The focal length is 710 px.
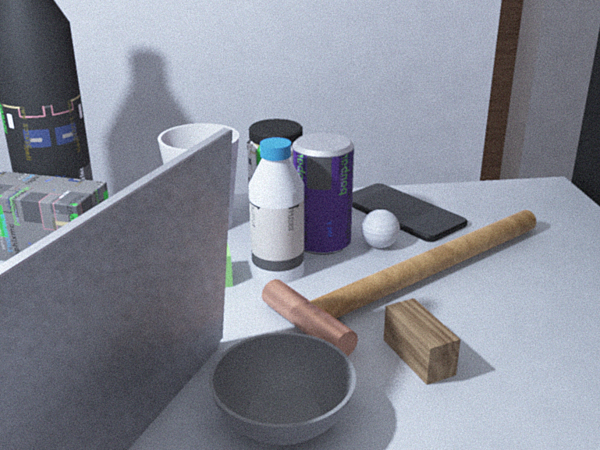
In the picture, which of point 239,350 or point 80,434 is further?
point 239,350

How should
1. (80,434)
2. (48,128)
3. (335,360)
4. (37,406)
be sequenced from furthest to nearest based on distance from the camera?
(48,128)
(335,360)
(80,434)
(37,406)

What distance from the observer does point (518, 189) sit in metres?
0.939

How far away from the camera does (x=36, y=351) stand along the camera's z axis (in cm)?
38.5

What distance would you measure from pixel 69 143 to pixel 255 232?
0.815 feet

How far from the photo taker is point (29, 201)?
2.386ft

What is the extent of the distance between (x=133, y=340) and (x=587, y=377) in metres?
0.375

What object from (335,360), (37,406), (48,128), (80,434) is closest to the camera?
(37,406)

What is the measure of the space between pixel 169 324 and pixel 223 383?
66 millimetres

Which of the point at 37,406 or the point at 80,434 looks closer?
the point at 37,406

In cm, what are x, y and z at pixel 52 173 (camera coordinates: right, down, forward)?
(-27.8, -5.8, 79.4)

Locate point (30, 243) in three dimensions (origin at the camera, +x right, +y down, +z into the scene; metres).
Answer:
(-0.286, 0.020, 0.752)

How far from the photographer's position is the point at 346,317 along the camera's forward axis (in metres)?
0.673

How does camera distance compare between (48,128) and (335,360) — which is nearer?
(335,360)

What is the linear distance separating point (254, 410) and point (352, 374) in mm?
84

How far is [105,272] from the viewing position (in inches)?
16.80

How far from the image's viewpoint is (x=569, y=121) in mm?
2235

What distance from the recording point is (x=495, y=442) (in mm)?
526

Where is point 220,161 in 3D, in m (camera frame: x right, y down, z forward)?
(-0.060, -0.047, 0.529)

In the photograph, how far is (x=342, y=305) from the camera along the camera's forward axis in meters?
0.660

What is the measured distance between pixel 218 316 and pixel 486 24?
2.703 ft

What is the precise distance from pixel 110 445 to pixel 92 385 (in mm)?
68

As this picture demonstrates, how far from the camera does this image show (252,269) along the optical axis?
0.746m
